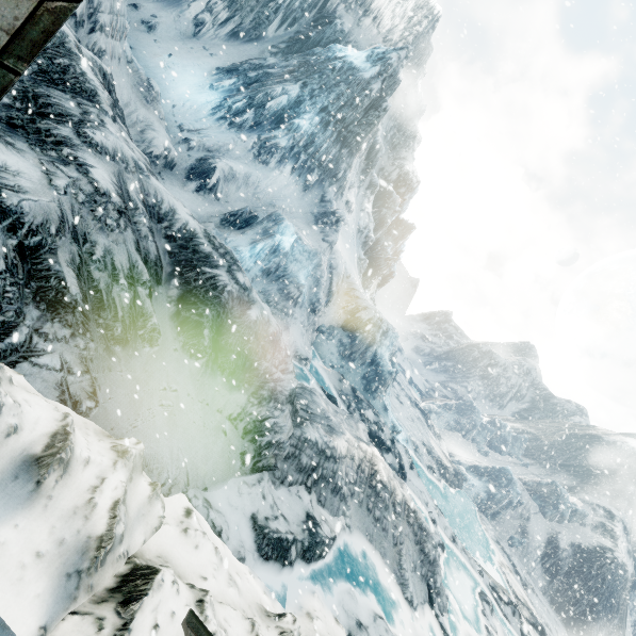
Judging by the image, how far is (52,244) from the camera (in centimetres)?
687

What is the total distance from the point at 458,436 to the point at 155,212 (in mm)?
57992

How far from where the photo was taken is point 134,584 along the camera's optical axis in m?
4.88

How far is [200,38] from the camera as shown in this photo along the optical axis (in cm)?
2598

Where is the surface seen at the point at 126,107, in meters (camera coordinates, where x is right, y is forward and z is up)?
(-9.97, 17.85, 10.94)

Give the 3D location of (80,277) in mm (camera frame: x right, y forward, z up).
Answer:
(-5062, 7248, 855)

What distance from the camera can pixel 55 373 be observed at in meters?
6.20

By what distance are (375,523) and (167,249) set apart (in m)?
13.5

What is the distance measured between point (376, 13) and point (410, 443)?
41.7 m

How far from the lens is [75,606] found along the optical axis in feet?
14.5

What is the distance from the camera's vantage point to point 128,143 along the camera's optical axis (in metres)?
10.9

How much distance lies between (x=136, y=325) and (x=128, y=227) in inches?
107

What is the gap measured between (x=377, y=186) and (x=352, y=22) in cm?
1472

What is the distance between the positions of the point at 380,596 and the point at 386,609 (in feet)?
1.37

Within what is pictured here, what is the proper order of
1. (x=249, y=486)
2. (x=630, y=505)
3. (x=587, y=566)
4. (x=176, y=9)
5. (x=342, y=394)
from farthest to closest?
(x=630, y=505) > (x=587, y=566) > (x=176, y=9) > (x=342, y=394) > (x=249, y=486)

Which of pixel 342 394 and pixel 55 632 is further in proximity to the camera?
pixel 342 394

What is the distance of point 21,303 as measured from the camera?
20.3 ft

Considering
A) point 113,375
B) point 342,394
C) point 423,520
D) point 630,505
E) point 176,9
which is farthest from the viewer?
point 630,505

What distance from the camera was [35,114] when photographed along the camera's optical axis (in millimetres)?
8525

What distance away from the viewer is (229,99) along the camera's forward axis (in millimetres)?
24424

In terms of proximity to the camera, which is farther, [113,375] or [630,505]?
[630,505]

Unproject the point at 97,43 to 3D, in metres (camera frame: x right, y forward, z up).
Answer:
(-10.01, 15.63, 12.44)

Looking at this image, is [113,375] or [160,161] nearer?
[113,375]
